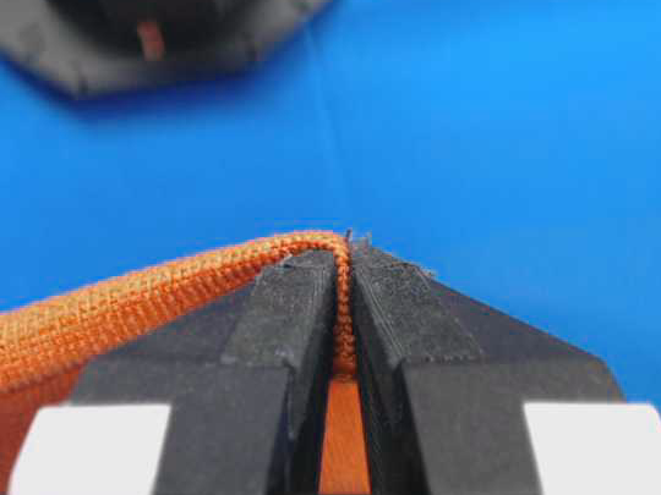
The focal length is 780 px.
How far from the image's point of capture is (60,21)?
0.368 metres

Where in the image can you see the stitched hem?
(126, 303)

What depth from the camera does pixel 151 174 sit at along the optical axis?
0.329m

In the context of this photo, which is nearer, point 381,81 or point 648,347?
point 648,347

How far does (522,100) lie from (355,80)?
7.3 centimetres

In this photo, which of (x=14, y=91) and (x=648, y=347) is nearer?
(x=648, y=347)

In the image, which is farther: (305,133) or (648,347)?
(305,133)

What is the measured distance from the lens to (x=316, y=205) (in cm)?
31.4

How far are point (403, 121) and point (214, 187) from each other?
85mm

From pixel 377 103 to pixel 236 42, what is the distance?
72 mm

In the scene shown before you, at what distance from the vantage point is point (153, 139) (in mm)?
338

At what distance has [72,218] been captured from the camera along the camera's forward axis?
1.051 feet

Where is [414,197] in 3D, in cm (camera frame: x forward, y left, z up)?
(31.2, -3.4, 2.0)

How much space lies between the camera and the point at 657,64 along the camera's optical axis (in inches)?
13.17

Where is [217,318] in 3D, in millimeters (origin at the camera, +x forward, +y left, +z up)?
(98, 14, -9)

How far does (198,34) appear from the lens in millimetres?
355

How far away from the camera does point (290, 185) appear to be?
32.0 centimetres

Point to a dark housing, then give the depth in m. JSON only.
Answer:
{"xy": [151, 6], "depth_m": 0.349}

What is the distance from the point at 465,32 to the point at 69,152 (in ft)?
0.609
